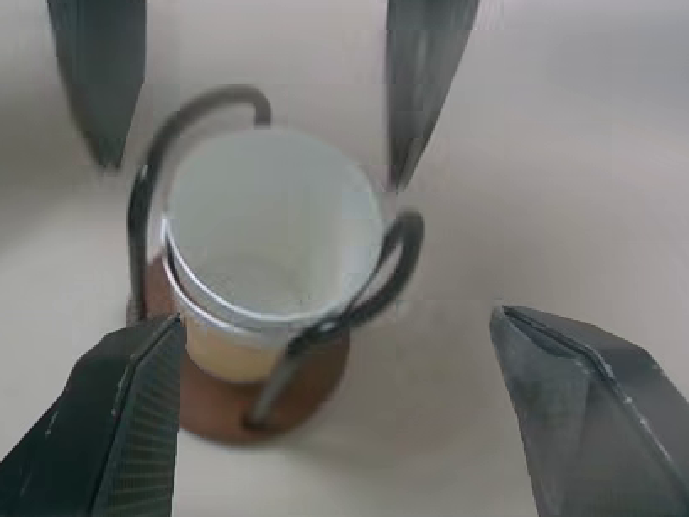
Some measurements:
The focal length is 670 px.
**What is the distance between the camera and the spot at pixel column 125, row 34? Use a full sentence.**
The estimated depth of the spot at pixel column 125, row 34 from the camera is 0.156 meters.

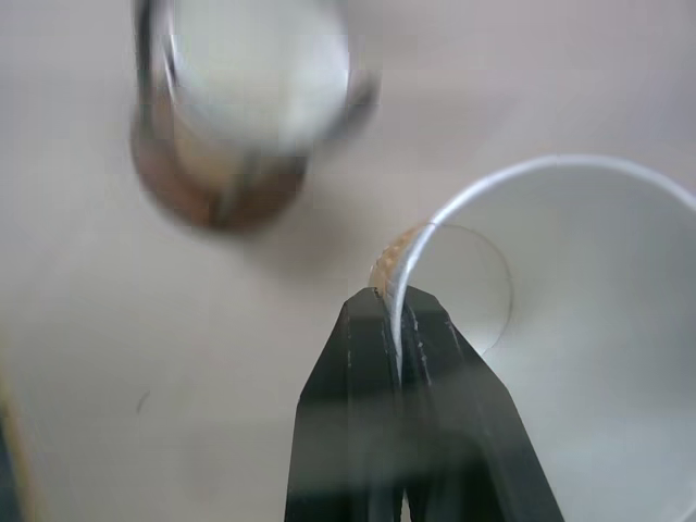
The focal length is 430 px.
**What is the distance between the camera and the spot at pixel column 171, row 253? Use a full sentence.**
The estimated depth of the spot at pixel column 171, row 253 from the camera is 0.249 meters.

